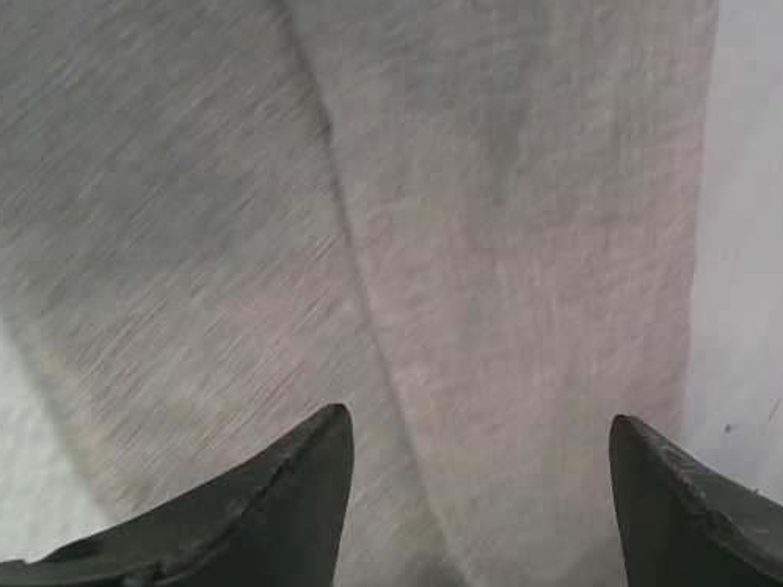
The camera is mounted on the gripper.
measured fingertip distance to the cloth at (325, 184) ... 76 mm
